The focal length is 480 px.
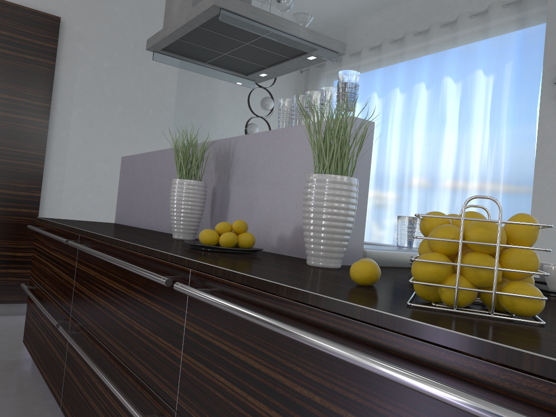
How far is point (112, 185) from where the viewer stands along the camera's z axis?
438cm

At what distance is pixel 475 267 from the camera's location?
70 cm

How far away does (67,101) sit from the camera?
4.14m

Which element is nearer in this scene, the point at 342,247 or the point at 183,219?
the point at 342,247

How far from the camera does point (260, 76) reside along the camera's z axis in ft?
11.7

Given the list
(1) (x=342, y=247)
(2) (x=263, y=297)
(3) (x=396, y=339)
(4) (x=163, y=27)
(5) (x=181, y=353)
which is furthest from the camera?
(4) (x=163, y=27)

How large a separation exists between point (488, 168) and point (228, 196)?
10.0 feet

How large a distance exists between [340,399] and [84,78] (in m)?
4.18

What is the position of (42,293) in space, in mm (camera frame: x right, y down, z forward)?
(-1265, 456, 2583)

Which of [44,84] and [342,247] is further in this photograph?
[44,84]

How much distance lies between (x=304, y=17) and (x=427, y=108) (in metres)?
2.25

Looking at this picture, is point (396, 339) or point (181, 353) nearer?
point (396, 339)

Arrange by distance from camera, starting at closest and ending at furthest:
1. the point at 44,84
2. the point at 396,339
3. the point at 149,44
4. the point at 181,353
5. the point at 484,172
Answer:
the point at 396,339, the point at 181,353, the point at 149,44, the point at 44,84, the point at 484,172

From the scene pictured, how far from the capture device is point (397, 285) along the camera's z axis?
3.33ft

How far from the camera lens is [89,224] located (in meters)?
2.59

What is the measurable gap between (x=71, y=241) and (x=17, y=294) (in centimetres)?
240

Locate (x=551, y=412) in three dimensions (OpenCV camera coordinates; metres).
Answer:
(0.27, 0.20, 0.47)

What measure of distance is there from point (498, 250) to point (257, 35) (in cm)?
243

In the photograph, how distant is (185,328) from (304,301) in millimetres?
455

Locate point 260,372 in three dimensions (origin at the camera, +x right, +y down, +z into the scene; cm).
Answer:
(-3, 30, 88)

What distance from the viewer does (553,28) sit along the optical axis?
3.84m

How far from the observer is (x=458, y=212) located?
4.47 meters

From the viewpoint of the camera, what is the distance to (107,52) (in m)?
4.32
